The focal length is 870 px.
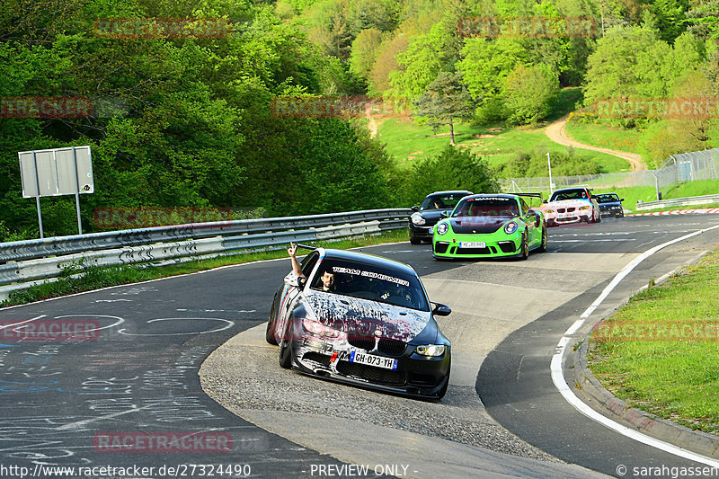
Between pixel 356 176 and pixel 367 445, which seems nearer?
pixel 367 445

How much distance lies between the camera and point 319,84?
6775cm

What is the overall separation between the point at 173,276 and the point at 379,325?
37.5 feet

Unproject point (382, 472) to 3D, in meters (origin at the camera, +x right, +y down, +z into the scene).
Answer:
(0.16, 1.60, 5.98)

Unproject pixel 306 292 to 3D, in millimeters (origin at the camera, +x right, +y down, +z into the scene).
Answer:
(-606, 601, 9844)

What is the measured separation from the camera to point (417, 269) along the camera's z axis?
20375 mm

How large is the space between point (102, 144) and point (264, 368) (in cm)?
2523

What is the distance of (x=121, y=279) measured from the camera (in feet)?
60.4

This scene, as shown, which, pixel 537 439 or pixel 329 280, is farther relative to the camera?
pixel 329 280

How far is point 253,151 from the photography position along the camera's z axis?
5325 cm

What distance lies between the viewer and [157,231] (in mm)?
21203

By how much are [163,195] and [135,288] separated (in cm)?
2176

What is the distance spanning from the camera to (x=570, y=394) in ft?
32.2

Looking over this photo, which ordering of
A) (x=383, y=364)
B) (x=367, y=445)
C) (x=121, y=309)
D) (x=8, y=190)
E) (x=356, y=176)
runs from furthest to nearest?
(x=356, y=176) > (x=8, y=190) > (x=121, y=309) > (x=383, y=364) > (x=367, y=445)

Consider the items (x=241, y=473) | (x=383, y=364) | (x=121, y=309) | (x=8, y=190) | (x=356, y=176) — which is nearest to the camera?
(x=241, y=473)

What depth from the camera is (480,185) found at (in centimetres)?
4909

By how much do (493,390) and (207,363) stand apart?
133 inches

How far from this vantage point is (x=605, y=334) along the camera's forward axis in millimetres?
12438

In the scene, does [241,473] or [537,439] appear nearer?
[241,473]

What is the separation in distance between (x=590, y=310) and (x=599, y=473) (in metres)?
9.27

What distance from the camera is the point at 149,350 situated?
10.8 m

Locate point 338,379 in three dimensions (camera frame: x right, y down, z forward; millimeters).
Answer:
(-221, 1464, 9070)

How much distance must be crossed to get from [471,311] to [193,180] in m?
26.7
